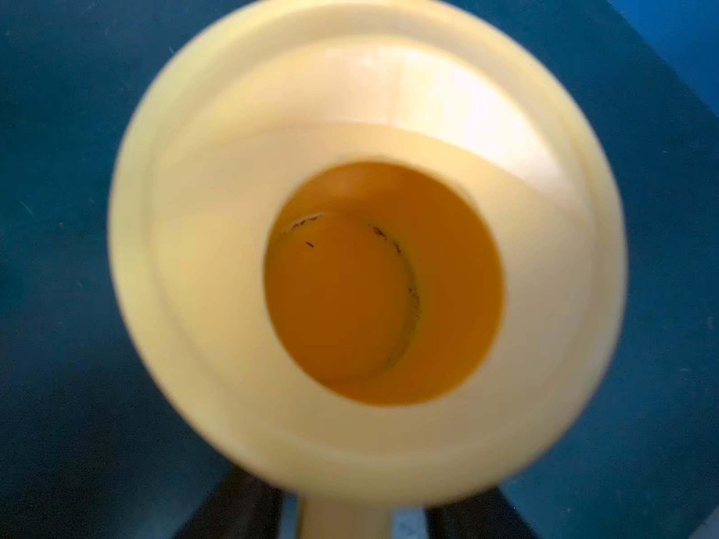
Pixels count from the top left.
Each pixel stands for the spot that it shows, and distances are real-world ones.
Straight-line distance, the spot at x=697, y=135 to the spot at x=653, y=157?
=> Around 5.2 centimetres, point to point.
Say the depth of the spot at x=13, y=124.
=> It's roughly 16.7 centimetres from the lens.
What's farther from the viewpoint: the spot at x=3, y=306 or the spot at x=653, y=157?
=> The spot at x=653, y=157 is deeper.
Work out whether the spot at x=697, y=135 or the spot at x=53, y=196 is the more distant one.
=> The spot at x=697, y=135 is deeper.
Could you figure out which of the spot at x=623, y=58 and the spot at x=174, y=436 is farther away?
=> Looks like the spot at x=623, y=58.
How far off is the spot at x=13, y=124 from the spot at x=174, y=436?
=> Roughly 20.2 centimetres in a straight line.
